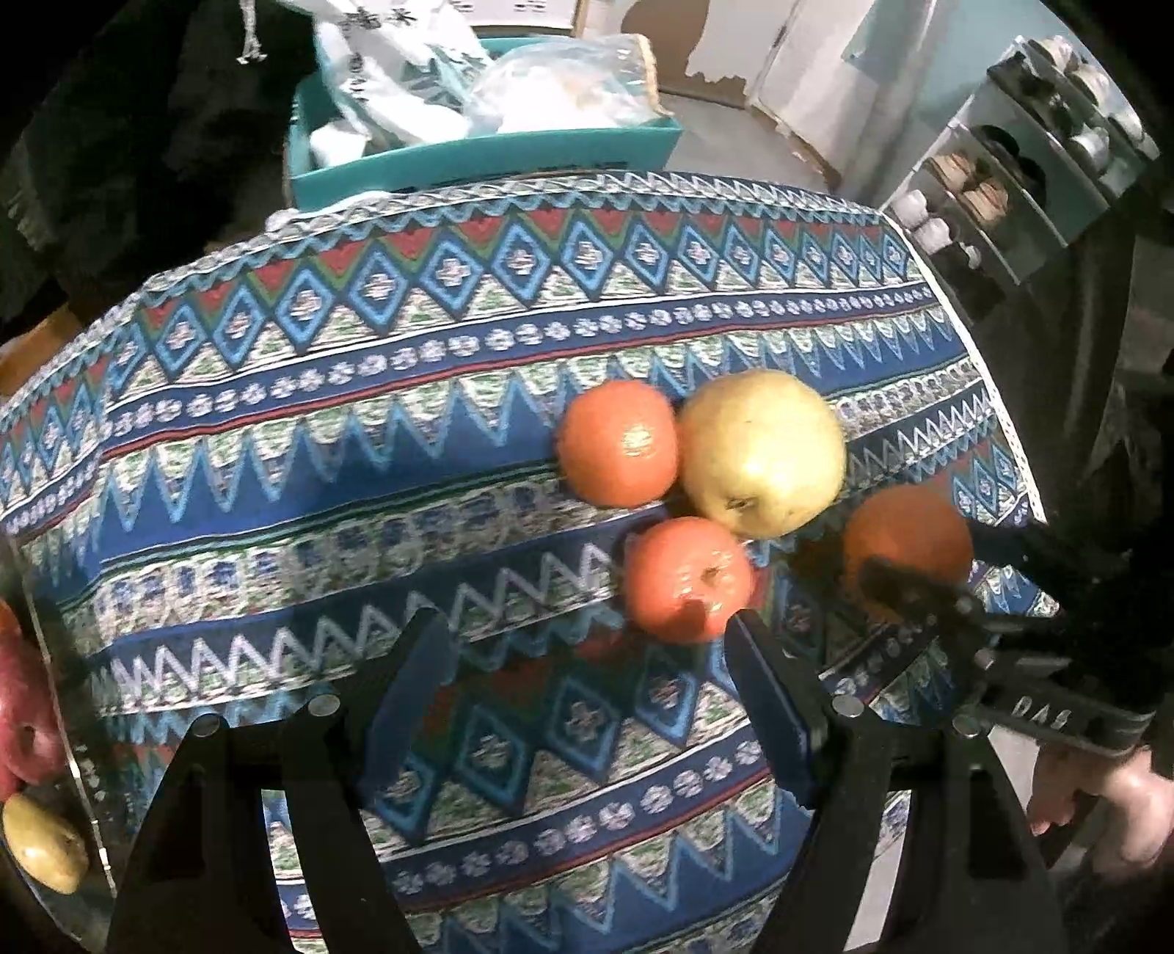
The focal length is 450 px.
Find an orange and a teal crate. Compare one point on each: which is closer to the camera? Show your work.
Orange: at (617, 432), depth ≈ 15.2 cm
Teal crate: at (637, 147), depth ≈ 31.9 cm
Depths: 15.2 < 31.9
Closer to the camera: orange
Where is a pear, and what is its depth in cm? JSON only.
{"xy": [764, 455], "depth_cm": 14.0}
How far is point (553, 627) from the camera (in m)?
0.163
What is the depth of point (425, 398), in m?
0.178
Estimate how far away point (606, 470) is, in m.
0.154
